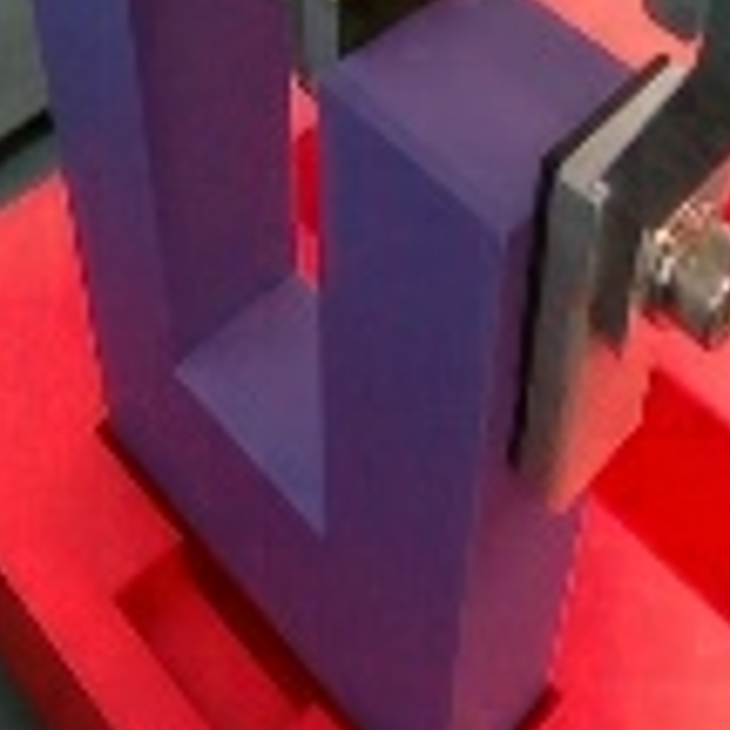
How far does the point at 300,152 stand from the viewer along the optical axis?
29.0cm

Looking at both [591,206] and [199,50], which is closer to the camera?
[591,206]

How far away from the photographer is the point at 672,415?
244 millimetres

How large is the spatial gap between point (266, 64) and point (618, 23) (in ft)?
0.554

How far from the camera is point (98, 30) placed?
0.169 m

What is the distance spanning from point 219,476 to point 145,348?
0.023m

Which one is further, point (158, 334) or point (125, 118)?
point (158, 334)

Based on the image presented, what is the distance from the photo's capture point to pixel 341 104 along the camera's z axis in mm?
129

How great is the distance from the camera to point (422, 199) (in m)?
0.123

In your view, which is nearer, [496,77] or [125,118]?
[496,77]

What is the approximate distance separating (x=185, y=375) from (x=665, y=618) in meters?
0.098

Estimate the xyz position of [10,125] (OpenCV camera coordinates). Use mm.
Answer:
(-120, -60, 374)

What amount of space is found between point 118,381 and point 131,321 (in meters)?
0.021

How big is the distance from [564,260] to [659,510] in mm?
155

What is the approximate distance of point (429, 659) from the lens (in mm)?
161

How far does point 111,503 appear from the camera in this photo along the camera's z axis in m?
0.219

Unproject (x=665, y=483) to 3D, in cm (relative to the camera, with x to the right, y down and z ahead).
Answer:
(7.3, 2.2, 25.4)

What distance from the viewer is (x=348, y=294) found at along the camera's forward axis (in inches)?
5.56

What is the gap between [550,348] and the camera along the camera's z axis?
4.85 inches

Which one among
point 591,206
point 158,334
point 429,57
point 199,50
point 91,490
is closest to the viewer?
point 591,206

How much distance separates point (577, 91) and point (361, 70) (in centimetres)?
2.6

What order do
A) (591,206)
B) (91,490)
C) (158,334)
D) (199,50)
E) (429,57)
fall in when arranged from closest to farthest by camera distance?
1. (591,206)
2. (429,57)
3. (199,50)
4. (158,334)
5. (91,490)

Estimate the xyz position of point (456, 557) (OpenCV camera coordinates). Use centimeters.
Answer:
(1.3, 2.0, 14.5)
